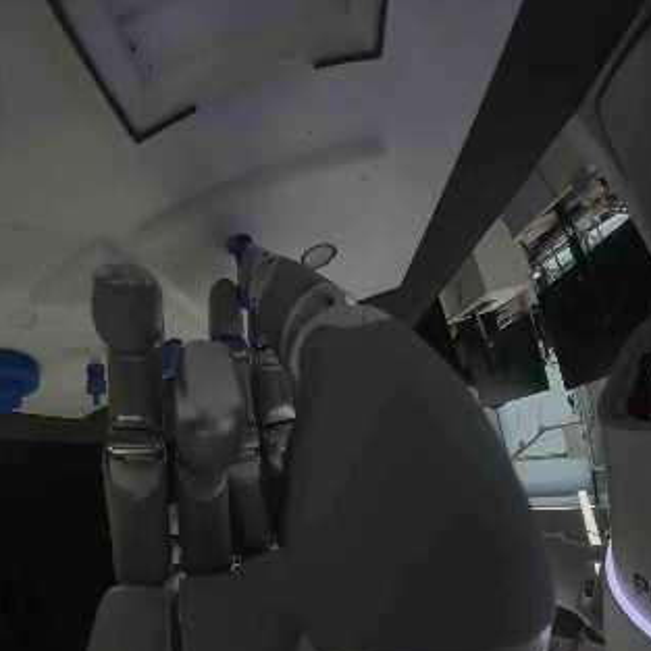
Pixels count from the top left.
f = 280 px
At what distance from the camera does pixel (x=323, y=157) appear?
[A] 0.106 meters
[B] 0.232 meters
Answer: [A]
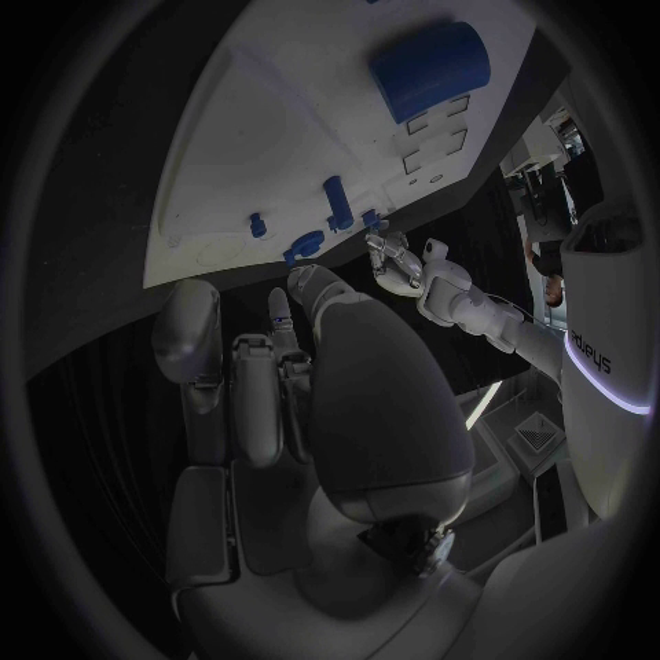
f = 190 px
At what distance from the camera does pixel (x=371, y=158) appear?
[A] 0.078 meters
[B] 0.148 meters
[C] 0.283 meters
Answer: [B]
